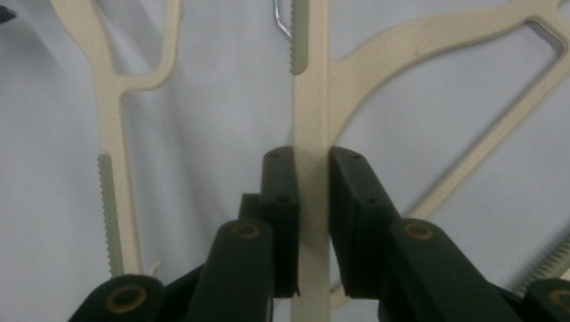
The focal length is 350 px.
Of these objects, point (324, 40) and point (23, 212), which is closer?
point (324, 40)

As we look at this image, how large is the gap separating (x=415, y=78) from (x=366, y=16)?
34 mm

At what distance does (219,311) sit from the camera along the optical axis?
48 millimetres

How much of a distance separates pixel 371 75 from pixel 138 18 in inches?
4.24

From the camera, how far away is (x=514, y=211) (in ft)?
0.47

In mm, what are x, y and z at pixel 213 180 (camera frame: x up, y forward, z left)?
(-9, 153, 32)

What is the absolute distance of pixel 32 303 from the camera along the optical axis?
160mm

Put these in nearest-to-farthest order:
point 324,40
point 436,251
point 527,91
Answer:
point 436,251 < point 324,40 < point 527,91

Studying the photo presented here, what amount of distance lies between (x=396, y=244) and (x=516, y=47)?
125 mm

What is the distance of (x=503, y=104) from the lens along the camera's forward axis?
14.4cm

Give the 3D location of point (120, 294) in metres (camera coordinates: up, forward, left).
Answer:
(-0.021, 0.054, 0.026)

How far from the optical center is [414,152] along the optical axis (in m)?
0.15

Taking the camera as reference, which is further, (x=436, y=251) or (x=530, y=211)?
(x=530, y=211)

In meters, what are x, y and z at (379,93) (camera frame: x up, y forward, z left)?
(0.029, 0.147, -0.040)

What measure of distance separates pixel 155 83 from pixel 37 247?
0.311 ft

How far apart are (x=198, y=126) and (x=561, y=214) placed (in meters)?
0.15

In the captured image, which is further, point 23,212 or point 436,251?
point 23,212

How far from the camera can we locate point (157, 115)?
0.508ft

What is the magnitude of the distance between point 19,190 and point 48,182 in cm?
1.5

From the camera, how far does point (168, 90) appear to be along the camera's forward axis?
0.15 metres

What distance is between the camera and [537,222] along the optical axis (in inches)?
5.65

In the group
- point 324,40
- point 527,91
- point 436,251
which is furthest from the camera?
point 527,91

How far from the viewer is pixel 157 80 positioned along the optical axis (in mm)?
154
